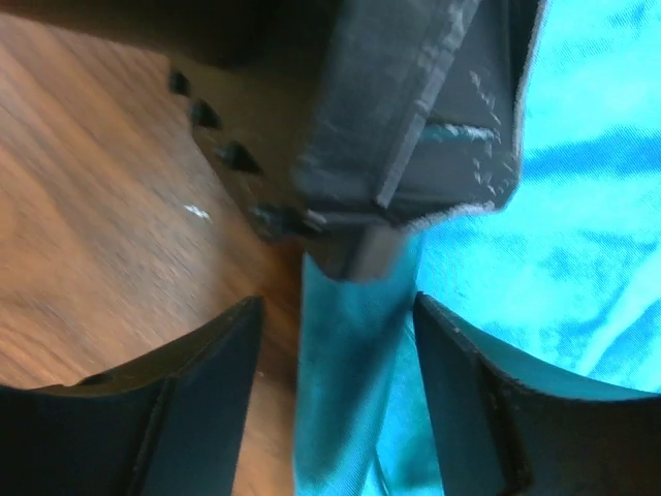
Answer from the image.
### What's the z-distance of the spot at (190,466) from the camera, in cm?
7.9 centimetres

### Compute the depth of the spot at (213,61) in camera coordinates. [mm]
64 millimetres

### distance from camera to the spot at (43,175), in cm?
13.6 centimetres

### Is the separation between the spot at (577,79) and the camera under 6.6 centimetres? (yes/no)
no

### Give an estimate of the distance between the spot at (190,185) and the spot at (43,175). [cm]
4.9 centimetres

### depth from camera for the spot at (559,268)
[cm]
15.7 centimetres

